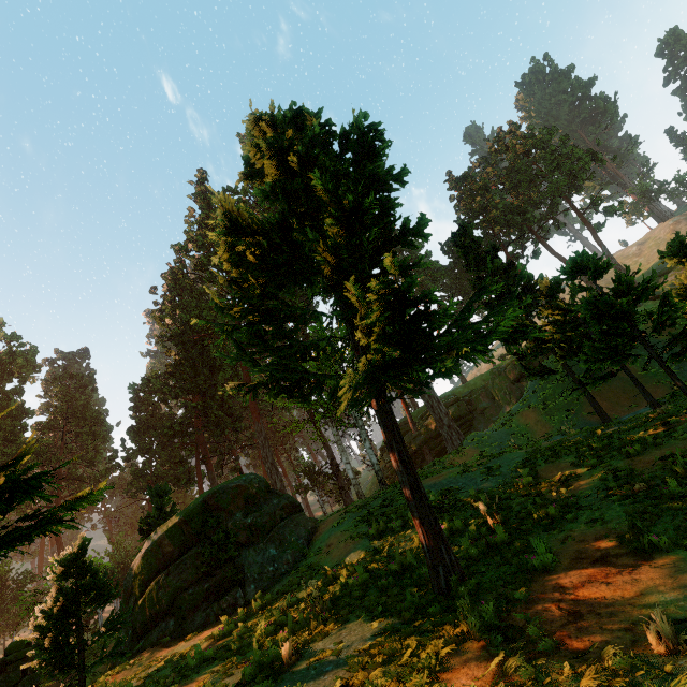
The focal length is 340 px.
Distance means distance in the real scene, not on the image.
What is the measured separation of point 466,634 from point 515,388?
38.1 m

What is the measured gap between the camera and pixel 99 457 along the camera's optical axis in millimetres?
40594

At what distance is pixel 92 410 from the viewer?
42.1 meters

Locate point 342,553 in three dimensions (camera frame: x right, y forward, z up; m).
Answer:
(-0.02, 12.19, -7.45)

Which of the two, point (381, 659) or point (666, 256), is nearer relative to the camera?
point (381, 659)

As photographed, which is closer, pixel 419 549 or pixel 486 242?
pixel 419 549

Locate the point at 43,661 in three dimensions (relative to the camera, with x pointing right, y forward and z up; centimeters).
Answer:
(-605, 692, -641)

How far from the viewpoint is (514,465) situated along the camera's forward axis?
43.0 ft

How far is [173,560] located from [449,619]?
1350cm

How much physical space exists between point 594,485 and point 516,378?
32.7m

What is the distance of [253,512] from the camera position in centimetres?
1570

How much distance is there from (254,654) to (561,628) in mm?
5216

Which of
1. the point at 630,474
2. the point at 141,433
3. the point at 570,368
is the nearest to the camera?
the point at 630,474

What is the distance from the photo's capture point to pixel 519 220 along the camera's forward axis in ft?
158

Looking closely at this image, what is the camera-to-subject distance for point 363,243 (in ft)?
22.6

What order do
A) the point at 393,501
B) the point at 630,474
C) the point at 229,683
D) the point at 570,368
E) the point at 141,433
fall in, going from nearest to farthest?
the point at 229,683 < the point at 630,474 < the point at 393,501 < the point at 570,368 < the point at 141,433

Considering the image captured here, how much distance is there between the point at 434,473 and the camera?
16.9m

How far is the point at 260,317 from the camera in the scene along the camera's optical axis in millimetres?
7797

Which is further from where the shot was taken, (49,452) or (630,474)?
(49,452)

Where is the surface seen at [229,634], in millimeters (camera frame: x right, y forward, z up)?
(-3471, 10430, -8849)

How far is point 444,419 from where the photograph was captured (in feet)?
101

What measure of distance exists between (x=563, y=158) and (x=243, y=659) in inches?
2648

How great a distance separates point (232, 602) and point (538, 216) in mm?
56531
